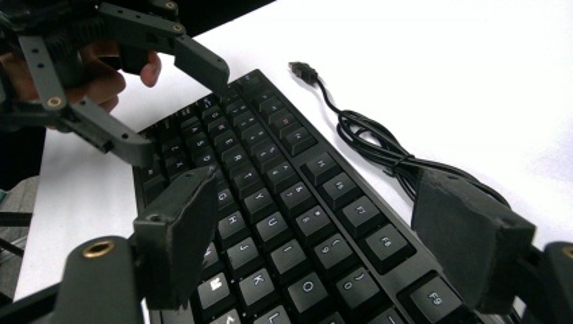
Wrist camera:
Q: Report the depth value at the surface at (x=164, y=205). Tell me briefly.
A: 7.1 cm or so.
Q: From the camera, how far is the surface at (x=225, y=34)? Answer in a sentence.
A: The depth is 37.6 cm.
Q: Quick one: the surface at (x=138, y=191) nearer the lens than the surface at (x=407, y=289)? Write 1 for yes and 0 for no.
A: 0
